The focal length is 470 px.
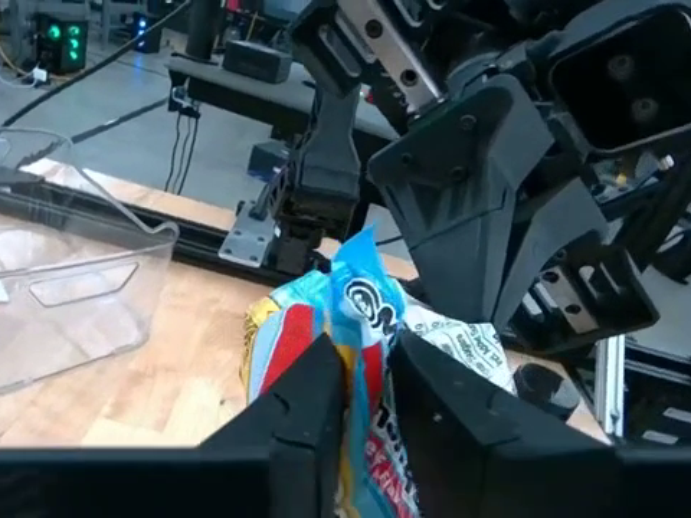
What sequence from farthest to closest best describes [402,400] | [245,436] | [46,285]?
1. [46,285]
2. [402,400]
3. [245,436]

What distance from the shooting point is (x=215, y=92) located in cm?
86.7

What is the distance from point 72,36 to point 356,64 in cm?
473.2

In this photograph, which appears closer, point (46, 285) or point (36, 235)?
point (46, 285)

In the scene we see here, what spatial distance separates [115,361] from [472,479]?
0.371 metres

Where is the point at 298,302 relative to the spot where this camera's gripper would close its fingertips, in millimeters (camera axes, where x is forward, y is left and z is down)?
(1, 15, -10)

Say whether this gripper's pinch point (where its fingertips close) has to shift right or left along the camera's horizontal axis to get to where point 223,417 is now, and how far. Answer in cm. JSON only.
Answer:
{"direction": "left", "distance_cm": 9.8}

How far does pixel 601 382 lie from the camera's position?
0.522m

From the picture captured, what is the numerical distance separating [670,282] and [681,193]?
3.881m

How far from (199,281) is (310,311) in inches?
16.65

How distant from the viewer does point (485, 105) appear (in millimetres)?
151

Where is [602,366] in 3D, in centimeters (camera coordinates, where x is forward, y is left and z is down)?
(52.8, -28.3, 11.9)

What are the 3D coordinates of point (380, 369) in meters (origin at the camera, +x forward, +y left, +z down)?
(0.100, -0.007, 0.023)

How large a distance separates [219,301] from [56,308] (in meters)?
0.189

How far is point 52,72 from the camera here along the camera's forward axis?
3.817m

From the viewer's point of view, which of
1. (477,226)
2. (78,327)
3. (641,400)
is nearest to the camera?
(477,226)

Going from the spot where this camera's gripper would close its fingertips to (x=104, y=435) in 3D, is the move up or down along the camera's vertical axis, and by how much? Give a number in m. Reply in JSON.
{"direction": "down", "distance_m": 0.101}

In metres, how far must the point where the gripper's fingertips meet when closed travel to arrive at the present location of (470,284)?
0.043

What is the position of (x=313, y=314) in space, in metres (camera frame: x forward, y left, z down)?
(0.109, 0.008, 0.013)

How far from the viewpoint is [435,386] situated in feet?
0.250

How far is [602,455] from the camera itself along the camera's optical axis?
0.124 ft

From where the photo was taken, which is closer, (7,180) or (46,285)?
(46,285)

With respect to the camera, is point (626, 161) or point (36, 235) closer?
point (626, 161)

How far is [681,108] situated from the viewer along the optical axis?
0.490 ft

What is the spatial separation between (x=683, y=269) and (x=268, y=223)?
414.2cm

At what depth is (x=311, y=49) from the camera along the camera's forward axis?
0.572 ft

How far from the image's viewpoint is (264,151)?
310.8 cm
